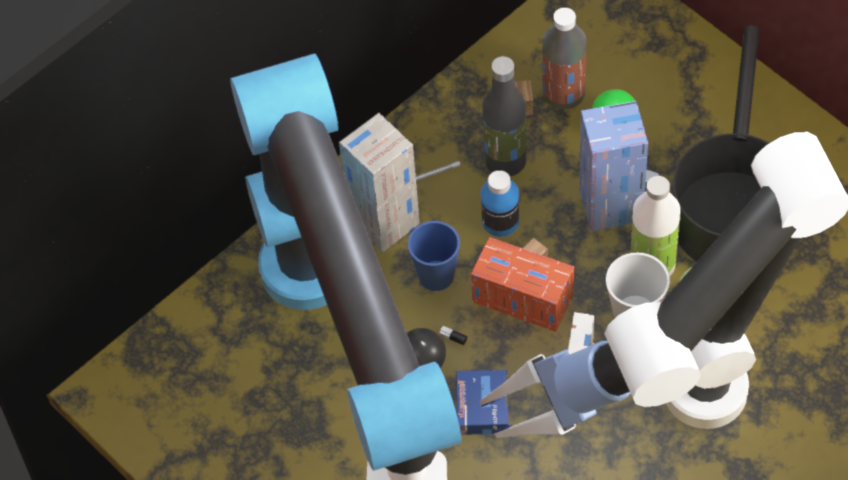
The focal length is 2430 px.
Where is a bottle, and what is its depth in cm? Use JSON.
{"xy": [656, 223], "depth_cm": 322.7}
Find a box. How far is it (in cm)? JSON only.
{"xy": [471, 404], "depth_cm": 323.4}
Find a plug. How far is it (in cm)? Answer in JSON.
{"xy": [453, 335], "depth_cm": 330.7}
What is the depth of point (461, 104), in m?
3.520
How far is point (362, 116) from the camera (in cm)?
378.8
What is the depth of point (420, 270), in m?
3.311
